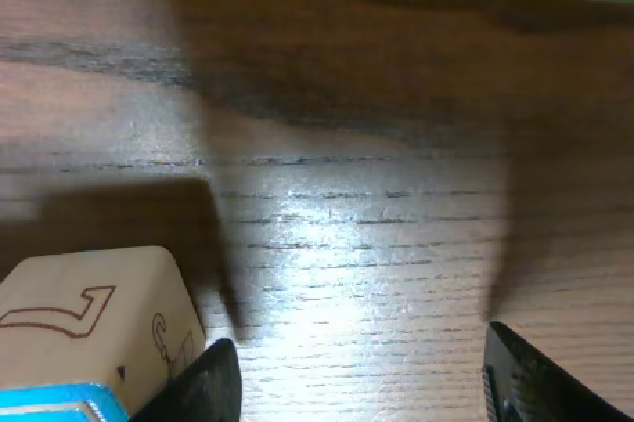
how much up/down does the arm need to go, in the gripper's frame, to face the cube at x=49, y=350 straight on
2.2 cm up
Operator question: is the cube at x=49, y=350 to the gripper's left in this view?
yes
